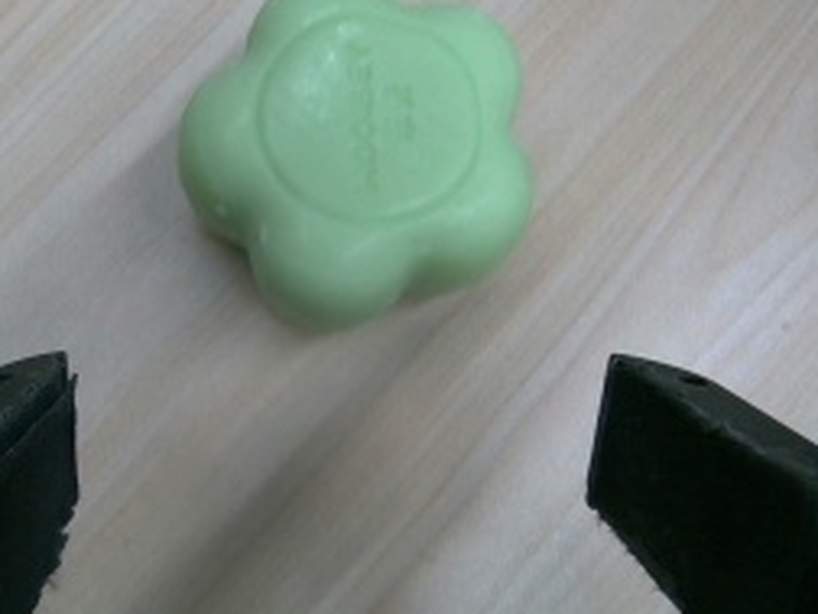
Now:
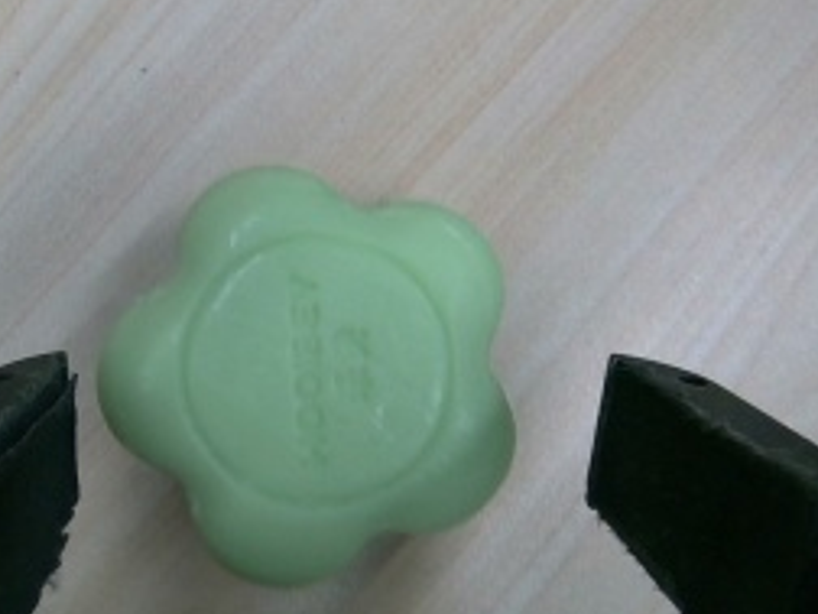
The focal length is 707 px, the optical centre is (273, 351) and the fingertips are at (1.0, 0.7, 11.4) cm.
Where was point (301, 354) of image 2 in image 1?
[356, 104]
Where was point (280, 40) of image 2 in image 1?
out of view
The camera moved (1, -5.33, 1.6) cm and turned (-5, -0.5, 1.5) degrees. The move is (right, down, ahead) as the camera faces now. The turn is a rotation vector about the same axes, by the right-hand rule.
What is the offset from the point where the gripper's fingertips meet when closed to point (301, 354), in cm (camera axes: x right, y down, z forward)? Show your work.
Match in image 1: (356, 104)
Lens distortion: small
Corrected for the turn = (356, 104) rotated by (5, 0.5, -1.5) degrees = (358, 30)
Parallax in y = 30 - 354 = -324 px
Pixels from centre = 30 - 351 = -321 px
Depth = (focal length · move down - pixels from centre · move ahead) / parallax = (707 · (-5.33) - (-321) · 1.6) / (-324) = (-3768.31 - (-513.6)) / (-324) = -3254.71 / (-324) = 10.0 cm
Right of the camera = (x - centre x) · depth / focal length = (301 - 273) · 10.0 / 707 = 0.4 cm
Down from the camera = (y - centre y) · depth / focal length = (354 - 351) · 10.0 / 707 = 0.0 cm
From the fingertips = (right, down, depth) - fingertips = (0.4, 0.0, 10.0) - (1.0, 0.7, 11.4) = (-0.6, -0.7, -1.4) cm
Between the fingers? maybe
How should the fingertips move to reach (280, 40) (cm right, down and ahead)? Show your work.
Match in image 1: out of view, so can't triangulate
Depth ≈ 14.0 cm
Right of the camera = (x - centre x) · depth / focal length = (280 - 273) · 14.0 / 707 = 0.1 cm
Down from the camera = (y - centre y) · depth / focal length = (40 - 351) · 14.0 / 707 = -6.2 cm
From the fingertips = (right, down, depth) - fingertips = (0.1, -6.2, 14.0) - (1.0, 0.7, 11.4) = (-0.9, -6.9, 2.6) cm
Between the fingers? no
